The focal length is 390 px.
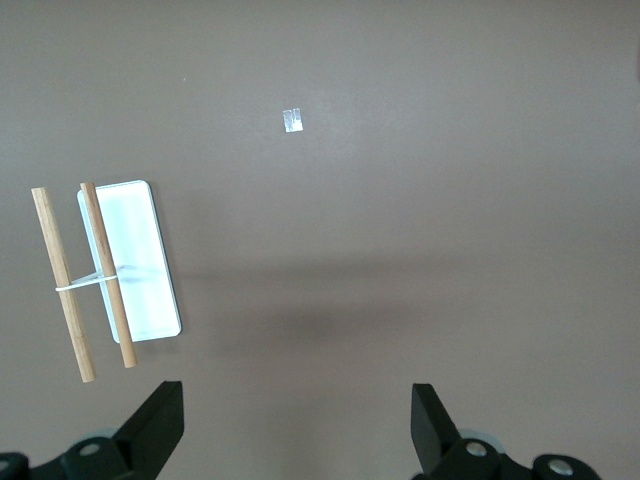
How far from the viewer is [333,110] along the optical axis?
542 millimetres

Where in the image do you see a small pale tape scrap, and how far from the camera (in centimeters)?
(290, 120), 54.6 centimeters

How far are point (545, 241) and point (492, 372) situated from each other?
0.218m

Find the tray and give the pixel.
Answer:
[130, 260]

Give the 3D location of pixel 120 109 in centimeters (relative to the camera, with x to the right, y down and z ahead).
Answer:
(-28.9, -19.2, 54.8)

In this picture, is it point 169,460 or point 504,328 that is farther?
point 169,460

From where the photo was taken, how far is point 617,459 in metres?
0.626

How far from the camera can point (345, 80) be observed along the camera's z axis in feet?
1.756

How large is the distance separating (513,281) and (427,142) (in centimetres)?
24.5

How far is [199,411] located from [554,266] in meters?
0.599

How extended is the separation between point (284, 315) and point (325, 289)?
2.98 inches

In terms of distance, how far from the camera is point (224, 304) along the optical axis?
0.595m

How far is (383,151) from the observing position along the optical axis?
0.551 m

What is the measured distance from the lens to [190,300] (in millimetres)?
595

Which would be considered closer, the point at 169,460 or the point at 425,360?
the point at 425,360

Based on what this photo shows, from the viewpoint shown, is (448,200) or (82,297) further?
(82,297)

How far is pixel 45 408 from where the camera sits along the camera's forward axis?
2.074ft

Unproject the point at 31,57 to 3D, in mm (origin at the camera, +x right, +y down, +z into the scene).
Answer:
(-408, -261, 538)

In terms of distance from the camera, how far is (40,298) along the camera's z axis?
1.967 feet
